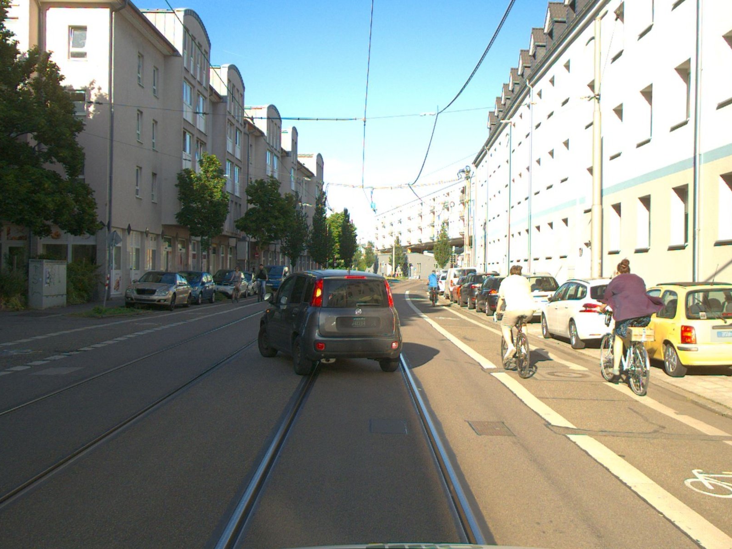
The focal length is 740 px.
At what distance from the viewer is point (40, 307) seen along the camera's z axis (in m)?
25.7

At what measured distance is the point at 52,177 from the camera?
26713 mm

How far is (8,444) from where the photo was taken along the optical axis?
260 inches

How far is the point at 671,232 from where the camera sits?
19.7 m

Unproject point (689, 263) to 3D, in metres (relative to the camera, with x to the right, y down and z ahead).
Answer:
(8.23, -0.26, 18.56)

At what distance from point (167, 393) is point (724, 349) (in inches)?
313

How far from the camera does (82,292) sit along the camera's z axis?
99.7ft

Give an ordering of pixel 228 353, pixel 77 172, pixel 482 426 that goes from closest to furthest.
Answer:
1. pixel 482 426
2. pixel 228 353
3. pixel 77 172

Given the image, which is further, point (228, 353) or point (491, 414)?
point (228, 353)

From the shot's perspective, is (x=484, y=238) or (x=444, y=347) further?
(x=484, y=238)

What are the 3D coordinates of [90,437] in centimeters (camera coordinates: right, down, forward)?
(-252, 142, 684)

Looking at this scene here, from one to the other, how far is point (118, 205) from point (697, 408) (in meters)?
30.1

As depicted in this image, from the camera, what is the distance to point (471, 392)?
9691 mm

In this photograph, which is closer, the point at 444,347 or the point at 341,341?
the point at 341,341

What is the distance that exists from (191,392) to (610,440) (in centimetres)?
512

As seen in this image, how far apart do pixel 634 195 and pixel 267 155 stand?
46.8 meters

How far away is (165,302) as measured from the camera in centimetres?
2852

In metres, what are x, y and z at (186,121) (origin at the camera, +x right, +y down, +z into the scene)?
(-10.29, -8.36, 42.74)

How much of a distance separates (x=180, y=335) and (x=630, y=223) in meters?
14.0

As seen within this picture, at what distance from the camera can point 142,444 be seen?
661 centimetres

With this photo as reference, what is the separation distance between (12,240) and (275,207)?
23482 mm

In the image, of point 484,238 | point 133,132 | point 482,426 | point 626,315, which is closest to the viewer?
point 482,426

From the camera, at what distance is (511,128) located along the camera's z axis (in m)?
44.1
